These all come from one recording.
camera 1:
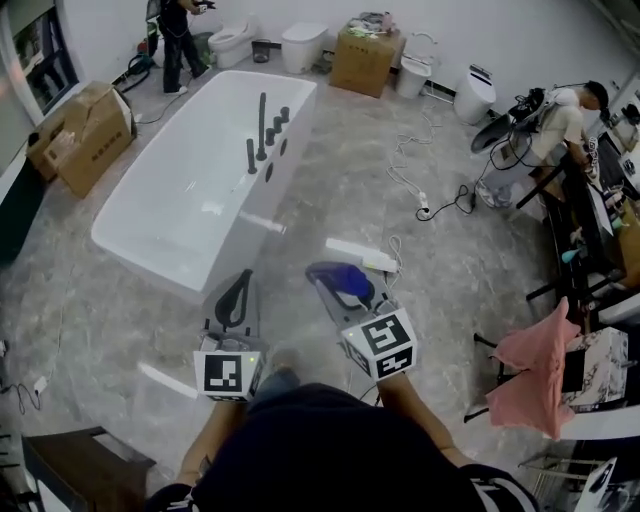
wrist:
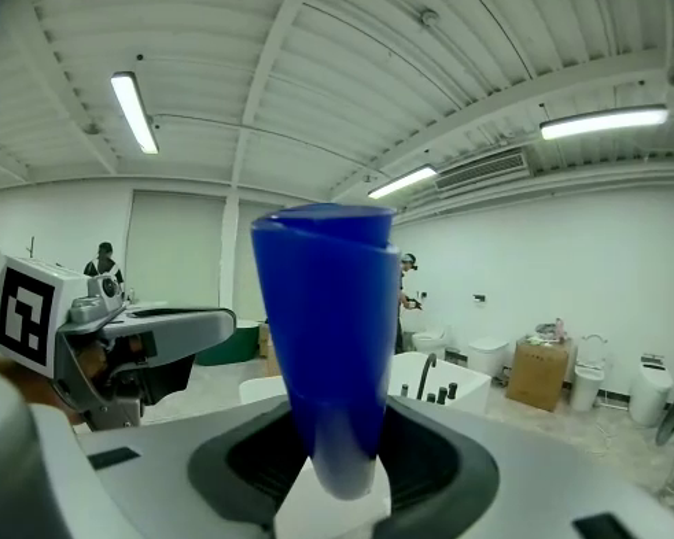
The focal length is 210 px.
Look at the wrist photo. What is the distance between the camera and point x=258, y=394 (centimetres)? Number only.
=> 97
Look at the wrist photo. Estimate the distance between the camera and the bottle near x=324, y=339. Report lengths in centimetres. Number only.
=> 5
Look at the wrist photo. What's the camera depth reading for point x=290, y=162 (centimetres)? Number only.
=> 288
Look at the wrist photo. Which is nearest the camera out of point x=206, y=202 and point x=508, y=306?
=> point x=508, y=306
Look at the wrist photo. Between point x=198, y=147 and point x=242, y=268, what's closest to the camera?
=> point x=198, y=147
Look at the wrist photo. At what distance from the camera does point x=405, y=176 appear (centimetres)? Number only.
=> 250
